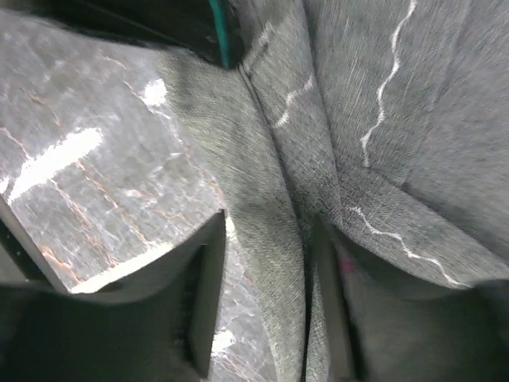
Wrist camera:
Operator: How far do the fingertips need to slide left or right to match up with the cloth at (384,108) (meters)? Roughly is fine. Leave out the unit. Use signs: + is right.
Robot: 0.05
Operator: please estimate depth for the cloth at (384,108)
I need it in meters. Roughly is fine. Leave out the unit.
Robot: 0.16
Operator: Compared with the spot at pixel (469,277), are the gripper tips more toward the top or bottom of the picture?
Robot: top
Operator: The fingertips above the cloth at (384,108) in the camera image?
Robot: no
